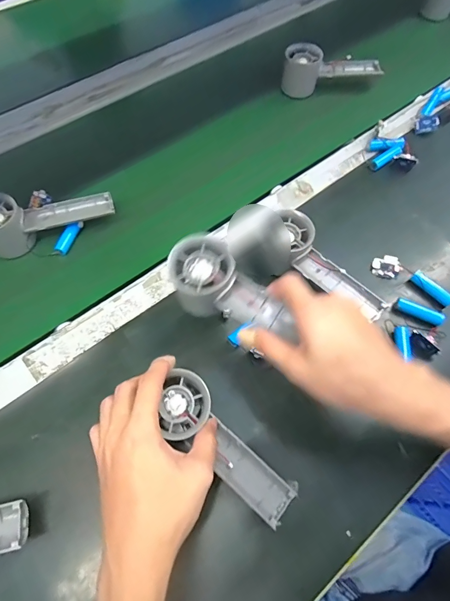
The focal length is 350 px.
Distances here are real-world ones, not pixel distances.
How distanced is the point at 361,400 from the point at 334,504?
0.138 metres

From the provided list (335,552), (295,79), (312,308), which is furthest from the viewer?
(295,79)

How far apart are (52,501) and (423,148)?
0.637 m

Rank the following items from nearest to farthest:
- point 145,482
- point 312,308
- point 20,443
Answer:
point 145,482 → point 312,308 → point 20,443

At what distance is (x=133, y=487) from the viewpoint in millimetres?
231

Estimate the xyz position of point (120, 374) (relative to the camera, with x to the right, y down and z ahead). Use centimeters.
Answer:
(-11.2, 7.9, 37.7)

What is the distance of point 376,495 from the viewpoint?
314 mm

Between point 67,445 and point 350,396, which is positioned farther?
point 67,445

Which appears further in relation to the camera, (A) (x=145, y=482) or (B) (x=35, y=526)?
(B) (x=35, y=526)

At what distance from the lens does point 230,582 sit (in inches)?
11.41

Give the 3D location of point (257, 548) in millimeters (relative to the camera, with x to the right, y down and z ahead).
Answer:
(28, 217, 307)

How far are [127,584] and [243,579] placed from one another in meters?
0.122

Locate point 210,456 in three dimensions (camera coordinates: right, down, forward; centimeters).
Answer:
(-1.1, 11.8, 26.7)

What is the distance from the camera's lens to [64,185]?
605 millimetres

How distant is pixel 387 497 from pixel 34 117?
68.1 cm

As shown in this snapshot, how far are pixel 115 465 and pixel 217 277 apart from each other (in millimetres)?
163

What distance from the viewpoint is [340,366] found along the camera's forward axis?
9.77 inches

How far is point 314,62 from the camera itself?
53.4 centimetres

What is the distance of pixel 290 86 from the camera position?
22.02 inches

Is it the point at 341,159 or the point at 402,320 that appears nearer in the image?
the point at 402,320

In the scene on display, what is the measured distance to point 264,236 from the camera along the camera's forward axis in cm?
38.4

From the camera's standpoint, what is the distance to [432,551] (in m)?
0.413

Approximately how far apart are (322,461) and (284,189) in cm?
33.7
